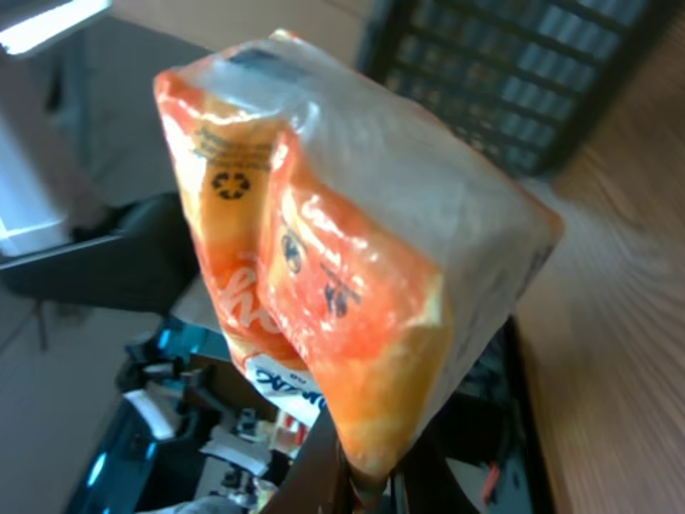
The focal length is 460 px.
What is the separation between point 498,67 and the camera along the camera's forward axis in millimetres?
454

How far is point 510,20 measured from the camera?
421 millimetres

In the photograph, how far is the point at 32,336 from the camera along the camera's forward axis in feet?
11.639

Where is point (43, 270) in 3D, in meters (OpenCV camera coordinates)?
(-0.205, 0.009, 0.337)

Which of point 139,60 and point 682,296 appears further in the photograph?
point 139,60

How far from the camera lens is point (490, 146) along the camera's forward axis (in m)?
0.523

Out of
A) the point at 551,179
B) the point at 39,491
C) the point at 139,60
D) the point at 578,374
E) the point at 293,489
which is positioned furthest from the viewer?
the point at 39,491

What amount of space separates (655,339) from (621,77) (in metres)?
0.294

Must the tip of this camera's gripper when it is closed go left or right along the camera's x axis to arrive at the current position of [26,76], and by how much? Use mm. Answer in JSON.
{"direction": "left", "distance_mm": 213}

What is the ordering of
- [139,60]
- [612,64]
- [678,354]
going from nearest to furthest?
[678,354] < [612,64] < [139,60]

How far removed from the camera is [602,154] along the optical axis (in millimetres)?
465

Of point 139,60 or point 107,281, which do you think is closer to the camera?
point 107,281

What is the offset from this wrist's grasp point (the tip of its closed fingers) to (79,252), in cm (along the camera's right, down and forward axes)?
(-18.7, -3.8, 23.6)

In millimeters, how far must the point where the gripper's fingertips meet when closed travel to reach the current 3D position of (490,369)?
429

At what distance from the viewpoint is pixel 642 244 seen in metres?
0.371

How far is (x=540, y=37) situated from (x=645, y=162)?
15.7 cm

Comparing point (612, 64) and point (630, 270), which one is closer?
point (630, 270)

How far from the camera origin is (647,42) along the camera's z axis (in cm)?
43.8

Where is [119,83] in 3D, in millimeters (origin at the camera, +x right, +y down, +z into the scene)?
(-1102, -863, 2392)

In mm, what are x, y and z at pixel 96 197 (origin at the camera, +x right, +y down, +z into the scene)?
(-178, -43, 353)

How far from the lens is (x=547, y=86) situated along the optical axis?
469 millimetres

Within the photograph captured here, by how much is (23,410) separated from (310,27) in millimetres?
3618

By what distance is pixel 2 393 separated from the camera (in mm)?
3306

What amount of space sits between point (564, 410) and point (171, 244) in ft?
1.175

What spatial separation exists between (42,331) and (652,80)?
13.470 feet

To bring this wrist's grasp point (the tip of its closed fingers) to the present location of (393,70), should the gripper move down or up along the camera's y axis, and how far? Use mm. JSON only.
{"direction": "up", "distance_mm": 221}

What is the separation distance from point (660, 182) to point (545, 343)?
0.616 feet
